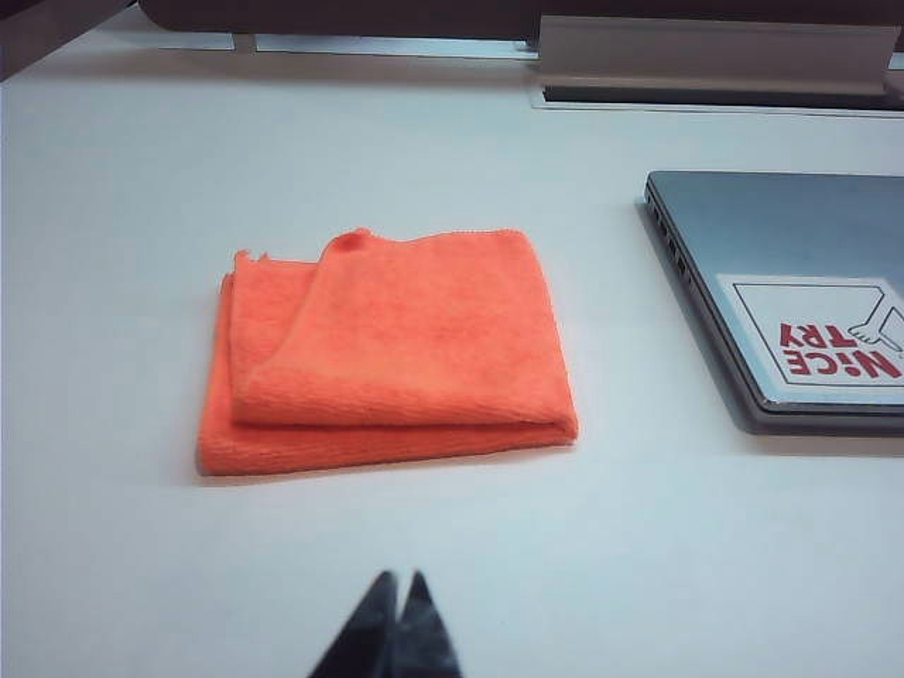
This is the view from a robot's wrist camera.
> The closed laptop near (790, 291) sits on which side of the fingers, left or right?
Right
> The orange rag near (387, 355) sits on which side of the fingers, left or right?
Left
> Forward distance along the tool axis, fingertips to the closed laptop near (790, 291)?
About 24.0 cm
> How far must the end effector move forward until its tips are level with the orange rag near (387, 355)?
About 18.9 cm
